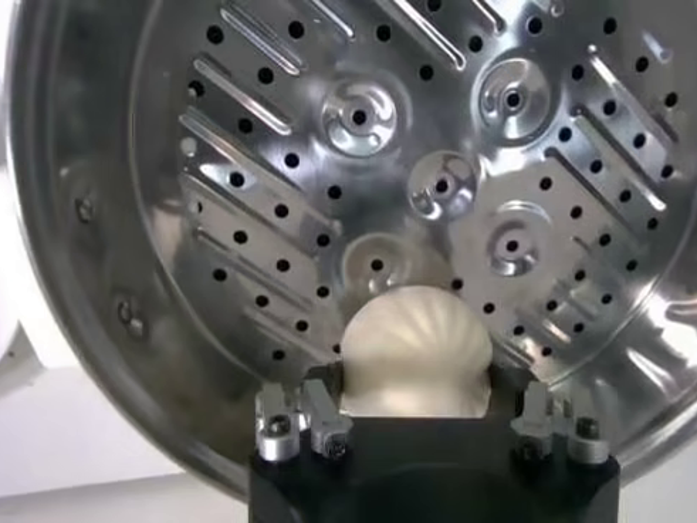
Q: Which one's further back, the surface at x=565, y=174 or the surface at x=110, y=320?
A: the surface at x=565, y=174
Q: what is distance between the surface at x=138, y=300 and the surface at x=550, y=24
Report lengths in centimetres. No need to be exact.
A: 22 centimetres
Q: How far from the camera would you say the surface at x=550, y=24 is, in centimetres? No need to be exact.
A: 20 centimetres
